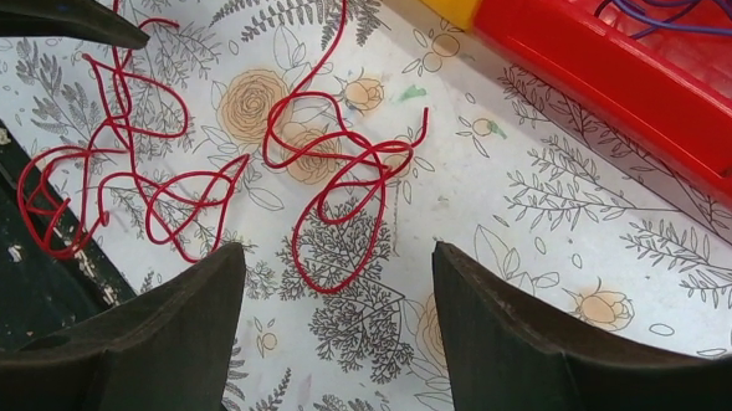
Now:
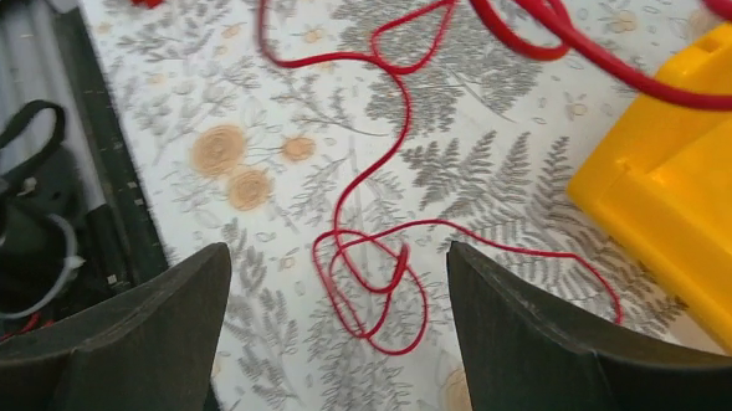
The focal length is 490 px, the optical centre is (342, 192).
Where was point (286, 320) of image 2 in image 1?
[88, 104]
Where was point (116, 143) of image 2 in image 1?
out of view
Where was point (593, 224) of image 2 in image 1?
out of view
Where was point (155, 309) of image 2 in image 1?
on the gripper
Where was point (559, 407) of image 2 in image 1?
on the gripper
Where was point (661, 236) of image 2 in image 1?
out of view
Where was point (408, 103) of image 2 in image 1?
out of view
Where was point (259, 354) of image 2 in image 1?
[73, 138]
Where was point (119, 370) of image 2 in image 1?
on the gripper
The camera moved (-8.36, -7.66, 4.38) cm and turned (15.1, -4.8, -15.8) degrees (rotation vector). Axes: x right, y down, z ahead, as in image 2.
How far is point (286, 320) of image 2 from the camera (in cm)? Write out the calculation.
Match in image 1: (88, 104)
Lens distortion: small
With the camera's turn undone = (88, 104) rotated by (-15.1, 4.8, 15.8) degrees = (158, 177)
Parallax in y = 177 - 320 = -143 px
Pixels from centre = 177 - 192 = -15 px
Depth = (focal length * move down - pixels from centre * move ahead) / parallax = (490 * (-7.66) - (-15) * 4.38) / (-143) = (-3753.4 - (-65.7)) / (-143) = -3687.7 / (-143) = 25.8 cm
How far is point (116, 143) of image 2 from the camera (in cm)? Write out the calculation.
Match in image 1: out of view, so can't triangulate
Depth by eye ~ 35.1 cm
